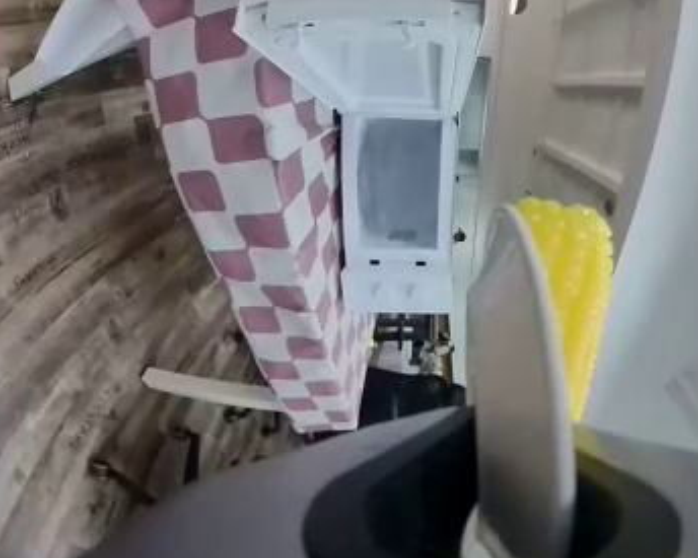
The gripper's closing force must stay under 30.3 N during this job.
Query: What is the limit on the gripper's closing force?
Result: 30.3 N
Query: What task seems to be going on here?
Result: Putting corn into a microwave
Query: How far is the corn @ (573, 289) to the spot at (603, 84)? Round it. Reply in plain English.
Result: approx 16 feet
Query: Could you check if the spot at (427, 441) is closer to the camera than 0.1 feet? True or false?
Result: false
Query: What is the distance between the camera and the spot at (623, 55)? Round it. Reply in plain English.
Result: About 7 feet from the camera.
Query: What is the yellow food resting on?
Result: The yellow corn is on a white plate.
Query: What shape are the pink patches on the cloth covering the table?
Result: Square
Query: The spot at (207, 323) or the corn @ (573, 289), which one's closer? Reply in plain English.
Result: The corn @ (573, 289) is closest.
